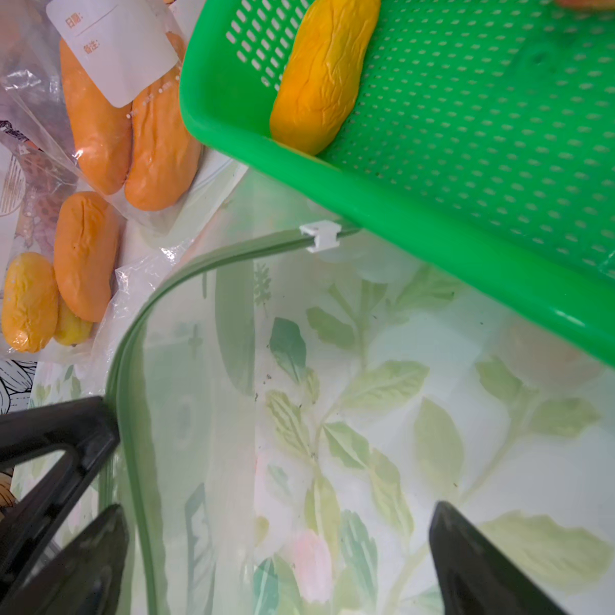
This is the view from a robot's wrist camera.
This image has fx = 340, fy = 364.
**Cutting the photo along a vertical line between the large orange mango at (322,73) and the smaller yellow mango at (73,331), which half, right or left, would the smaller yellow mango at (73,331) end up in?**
Left.

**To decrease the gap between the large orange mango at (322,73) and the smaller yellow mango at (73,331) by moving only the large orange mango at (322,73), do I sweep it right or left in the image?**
Left.

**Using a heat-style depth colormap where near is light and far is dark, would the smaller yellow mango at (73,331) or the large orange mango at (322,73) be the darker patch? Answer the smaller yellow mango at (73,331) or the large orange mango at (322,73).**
The smaller yellow mango.

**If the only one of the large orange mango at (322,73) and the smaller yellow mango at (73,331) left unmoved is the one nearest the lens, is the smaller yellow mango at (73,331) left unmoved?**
No.

